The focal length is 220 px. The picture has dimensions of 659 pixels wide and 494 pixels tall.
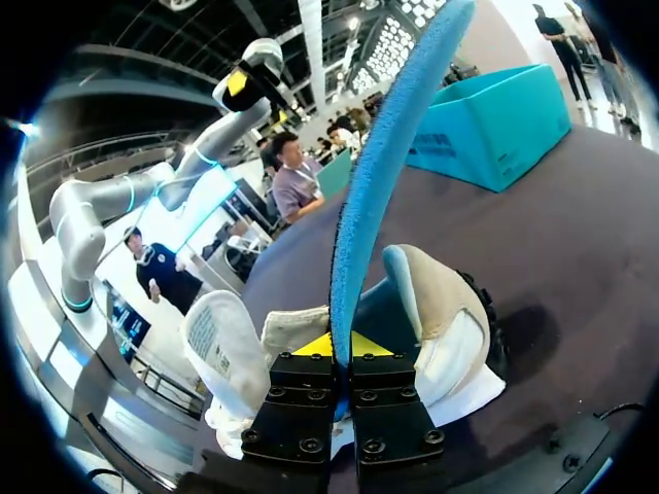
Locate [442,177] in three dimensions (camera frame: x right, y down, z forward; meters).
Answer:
(0.192, -0.148, 0.375)

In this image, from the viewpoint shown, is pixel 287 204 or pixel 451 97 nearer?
pixel 451 97

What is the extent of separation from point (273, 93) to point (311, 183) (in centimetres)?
133.2

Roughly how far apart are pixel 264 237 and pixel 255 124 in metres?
3.681

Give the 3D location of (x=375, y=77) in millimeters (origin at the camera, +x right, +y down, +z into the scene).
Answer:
(1056, -5898, 5483)

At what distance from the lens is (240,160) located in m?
5.508

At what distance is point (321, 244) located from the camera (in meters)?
0.506

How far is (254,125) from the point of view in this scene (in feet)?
1.587

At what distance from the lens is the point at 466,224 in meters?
0.246

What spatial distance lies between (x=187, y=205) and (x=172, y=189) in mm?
1709

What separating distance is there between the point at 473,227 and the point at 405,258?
0.647ft

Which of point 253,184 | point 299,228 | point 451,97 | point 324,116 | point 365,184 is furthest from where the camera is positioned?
point 324,116

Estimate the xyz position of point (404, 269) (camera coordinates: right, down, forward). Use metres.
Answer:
(0.027, 0.007, 0.095)

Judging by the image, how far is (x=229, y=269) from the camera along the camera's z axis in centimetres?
313.5

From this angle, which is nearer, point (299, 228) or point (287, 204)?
point (299, 228)

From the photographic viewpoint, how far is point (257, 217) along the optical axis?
173.55 inches

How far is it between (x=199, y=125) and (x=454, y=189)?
7.452 metres

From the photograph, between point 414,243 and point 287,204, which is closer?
point 414,243

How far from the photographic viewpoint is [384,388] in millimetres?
71

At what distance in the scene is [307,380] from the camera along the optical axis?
0.071 metres

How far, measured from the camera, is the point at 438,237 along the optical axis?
268mm

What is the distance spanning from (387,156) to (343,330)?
0.063 m

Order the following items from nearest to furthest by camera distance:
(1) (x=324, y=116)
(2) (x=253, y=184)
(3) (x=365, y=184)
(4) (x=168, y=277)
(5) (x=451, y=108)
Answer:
(3) (x=365, y=184)
(5) (x=451, y=108)
(4) (x=168, y=277)
(2) (x=253, y=184)
(1) (x=324, y=116)
